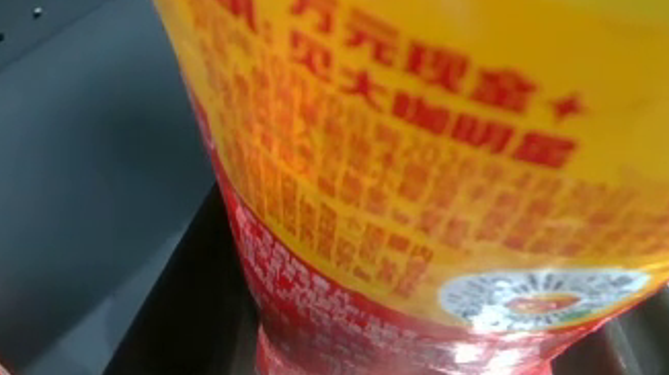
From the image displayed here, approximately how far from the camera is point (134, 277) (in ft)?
0.983

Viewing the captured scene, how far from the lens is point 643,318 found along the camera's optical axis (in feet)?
0.273

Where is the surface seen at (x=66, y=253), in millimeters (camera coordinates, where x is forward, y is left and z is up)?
(307, 121, -30)

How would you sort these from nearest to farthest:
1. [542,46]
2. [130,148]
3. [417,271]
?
[542,46] < [417,271] < [130,148]

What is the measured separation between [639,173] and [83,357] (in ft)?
0.901

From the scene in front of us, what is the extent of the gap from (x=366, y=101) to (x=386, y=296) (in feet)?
0.083

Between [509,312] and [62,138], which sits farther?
[62,138]

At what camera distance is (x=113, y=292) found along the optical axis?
0.295 metres

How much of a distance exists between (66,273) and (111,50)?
0.475 feet

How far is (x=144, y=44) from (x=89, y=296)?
16.2 centimetres

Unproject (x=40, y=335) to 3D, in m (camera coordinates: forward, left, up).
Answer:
(0.282, 0.124, -0.062)

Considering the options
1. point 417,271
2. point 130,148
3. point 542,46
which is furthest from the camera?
point 130,148

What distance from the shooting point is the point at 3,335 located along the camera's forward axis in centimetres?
28.2

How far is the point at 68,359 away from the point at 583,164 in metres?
0.276

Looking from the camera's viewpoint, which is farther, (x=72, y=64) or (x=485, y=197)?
(x=72, y=64)

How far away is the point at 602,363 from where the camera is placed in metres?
0.080

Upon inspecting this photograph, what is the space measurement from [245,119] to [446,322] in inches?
1.09

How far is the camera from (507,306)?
0.058m

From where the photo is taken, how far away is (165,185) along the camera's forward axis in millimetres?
330

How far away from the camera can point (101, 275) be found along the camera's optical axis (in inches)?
11.82

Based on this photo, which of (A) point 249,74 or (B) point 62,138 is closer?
(A) point 249,74

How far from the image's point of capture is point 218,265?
93 millimetres

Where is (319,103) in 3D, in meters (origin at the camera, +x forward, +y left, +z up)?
(0.044, 0.001, 0.005)
